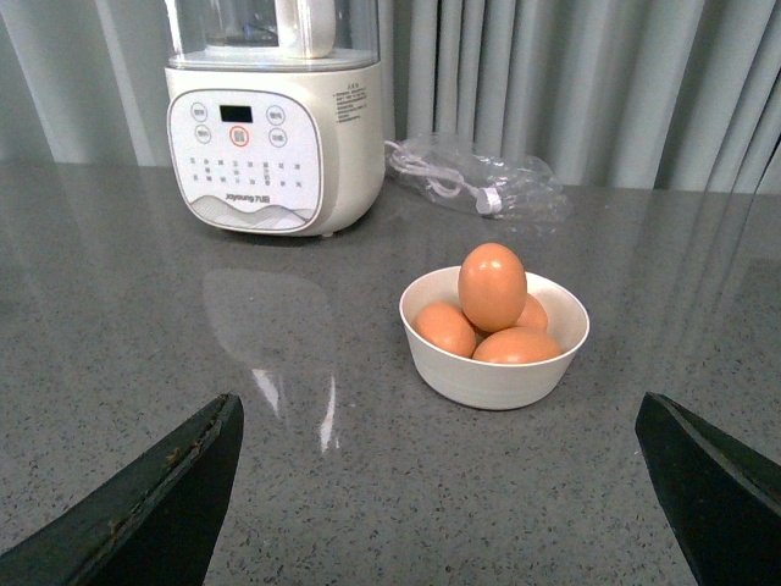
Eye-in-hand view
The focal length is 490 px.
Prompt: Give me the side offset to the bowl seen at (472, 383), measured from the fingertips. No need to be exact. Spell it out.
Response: right four centimetres

